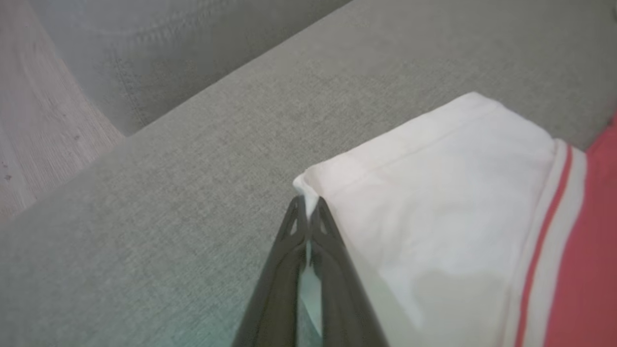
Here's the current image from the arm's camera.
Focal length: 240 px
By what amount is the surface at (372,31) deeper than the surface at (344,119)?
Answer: The surface at (372,31) is 40 millimeters farther back.
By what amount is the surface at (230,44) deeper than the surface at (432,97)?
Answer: The surface at (230,44) is 108 millimeters farther back.
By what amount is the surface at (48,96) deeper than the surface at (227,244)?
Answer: The surface at (48,96) is 431 millimeters farther back.
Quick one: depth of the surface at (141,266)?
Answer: 108 millimeters from the camera.
